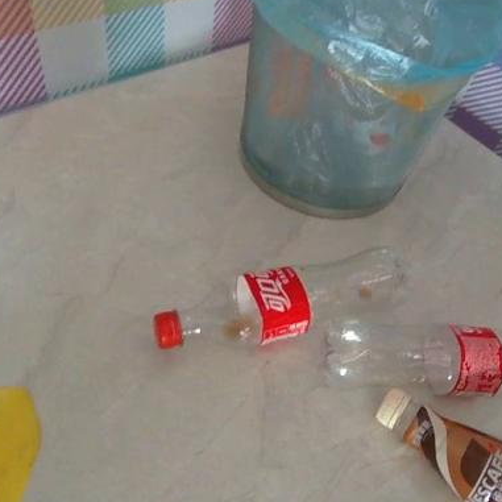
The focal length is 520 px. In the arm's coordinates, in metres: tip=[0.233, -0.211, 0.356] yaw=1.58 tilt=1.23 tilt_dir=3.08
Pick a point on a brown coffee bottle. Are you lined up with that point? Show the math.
Brown coffee bottle: pixel (482, 481)
Spot straight below the gripper: below the picture
Gap right in the picture ≈ 0.203 m
Gap up in the picture ≈ 0.087 m
Picture right, in the arm's axes = (cos(yaw), sin(yaw)) = (cos(1.58), sin(1.58)) = (-0.009, 1.000)
Picture up, in the arm's axes = (-sin(yaw), cos(yaw)) = (-1.000, -0.009)
Move = gap right × picture right + gap up × picture up = 0.203 × (-0.009, 1.000) + 0.087 × (-1.000, -0.009) = (-0.089, 0.202) m
Goal = tip + move = (0.233, -0.211) + (-0.089, 0.202) = (0.144, -0.009) m
Length of the move = √((-0.089)² + 0.202²) = 0.221 m
Lined up (within 0.02 m)? 0.221 ≥ 0.02, so no
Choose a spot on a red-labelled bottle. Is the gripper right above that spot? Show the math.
Red-labelled bottle: pixel (278, 303)
Spot straight below the gripper: below the picture
Gap right in the picture ≈ 0.044 m
Gap up in the picture ≈ 0.217 m
Picture right, in the arm's axes = (cos(yaw), sin(yaw)) = (cos(1.58), sin(1.58)) = (-0.009, 1.000)
Picture up, in the arm's axes = (-sin(yaw), cos(yaw)) = (-1.000, -0.009)
Move = gap right × picture right + gap up × picture up = 0.044 × (-0.009, 1.000) + 0.217 × (-1.000, -0.009) = (-0.217, 0.042) m
Goal = tip + move = (0.233, -0.211) + (-0.217, 0.042) = (0.016, -0.169) m
Length of the move = √((-0.217)² + 0.042²) = 0.221 m
Lined up (within 0.02 m)? 0.221 ≥ 0.02, so no
